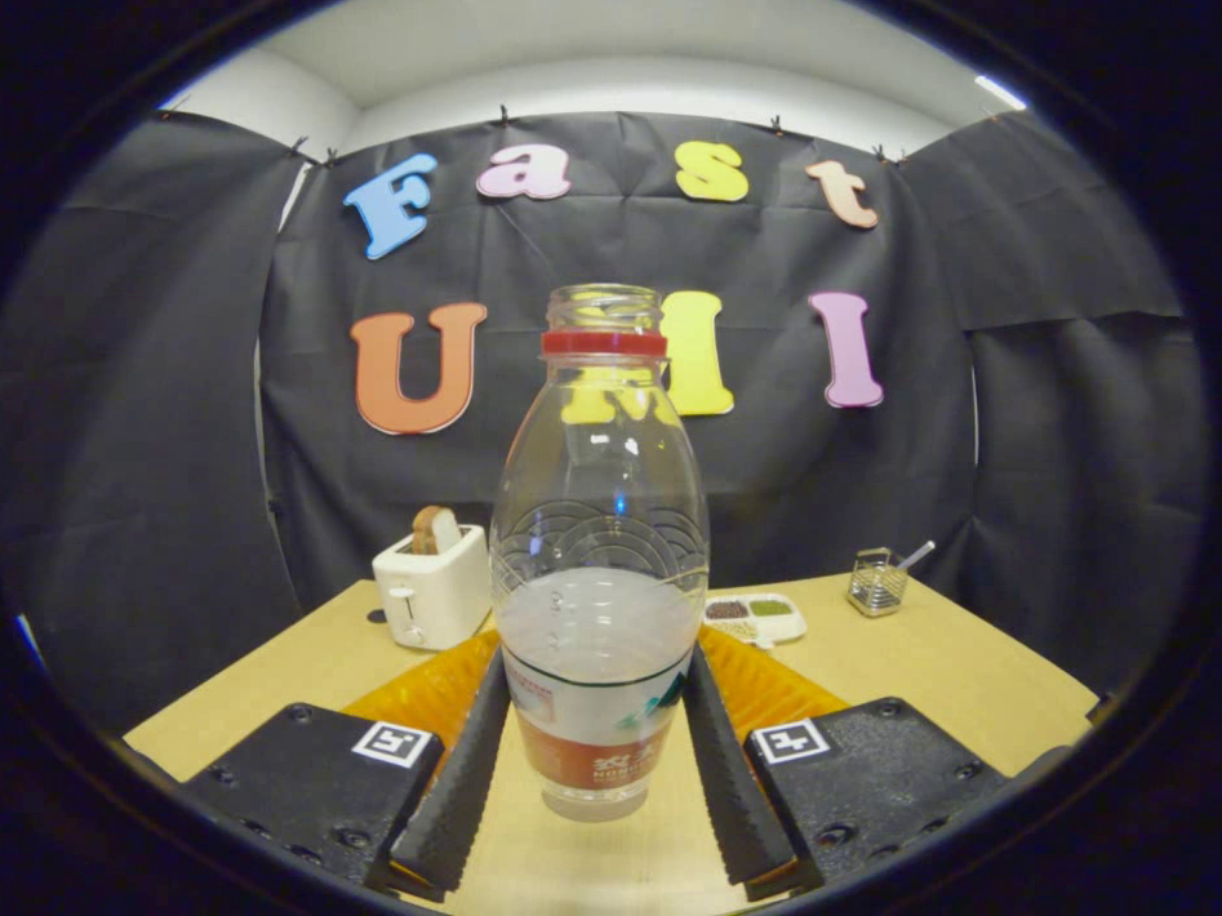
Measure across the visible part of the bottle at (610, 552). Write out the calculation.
Real span ≈ 5.6 cm
Edges: (490, 552), (709, 552)
Span in pixels = 709 - 490 = 219 px
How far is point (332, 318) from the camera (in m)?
0.771
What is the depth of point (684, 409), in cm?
78.3
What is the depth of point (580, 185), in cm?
75.2
